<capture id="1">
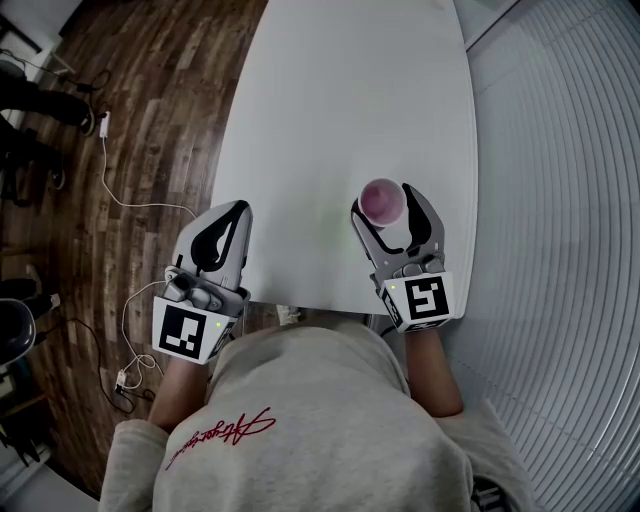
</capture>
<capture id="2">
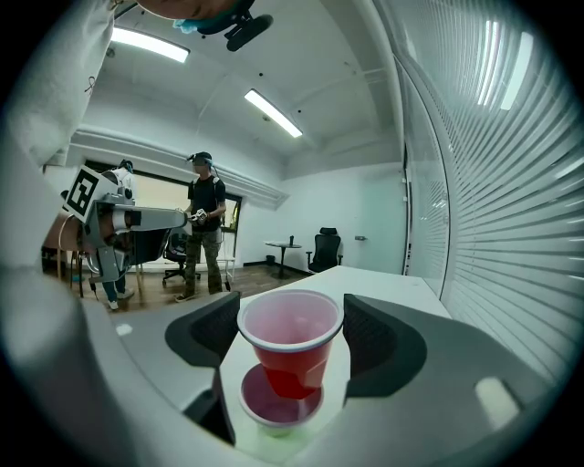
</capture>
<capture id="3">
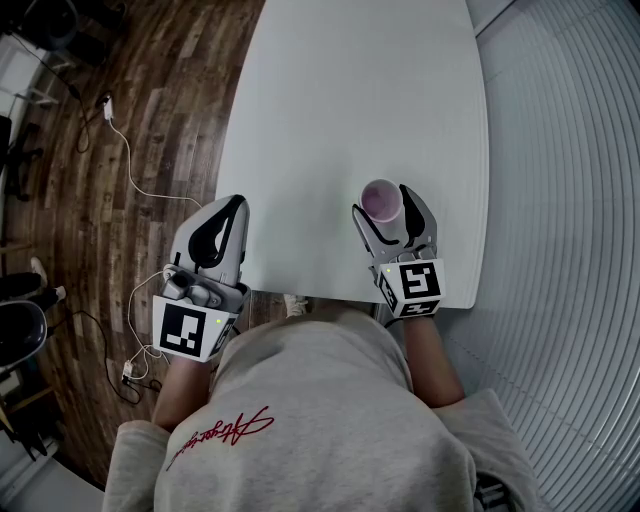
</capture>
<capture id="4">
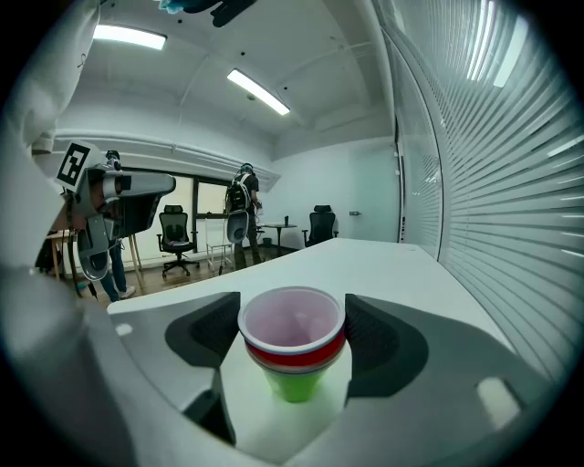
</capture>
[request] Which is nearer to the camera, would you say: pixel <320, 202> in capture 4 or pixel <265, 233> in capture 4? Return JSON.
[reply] {"answer": "pixel <320, 202> in capture 4"}
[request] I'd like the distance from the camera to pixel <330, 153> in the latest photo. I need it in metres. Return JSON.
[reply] {"answer_m": 2.87}
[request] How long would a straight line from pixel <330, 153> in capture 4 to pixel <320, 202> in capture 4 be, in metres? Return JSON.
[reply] {"answer_m": 1.14}
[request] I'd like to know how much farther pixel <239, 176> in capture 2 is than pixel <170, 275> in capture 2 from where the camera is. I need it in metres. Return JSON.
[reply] {"answer_m": 1.03}
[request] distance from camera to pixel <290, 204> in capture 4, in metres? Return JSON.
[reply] {"answer_m": 3.61}
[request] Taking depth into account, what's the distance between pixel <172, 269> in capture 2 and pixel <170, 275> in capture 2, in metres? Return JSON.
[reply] {"answer_m": 0.34}
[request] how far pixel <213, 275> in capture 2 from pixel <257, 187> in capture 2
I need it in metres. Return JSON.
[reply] {"answer_m": 2.33}
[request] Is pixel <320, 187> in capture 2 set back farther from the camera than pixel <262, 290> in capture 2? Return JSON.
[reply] {"answer": true}
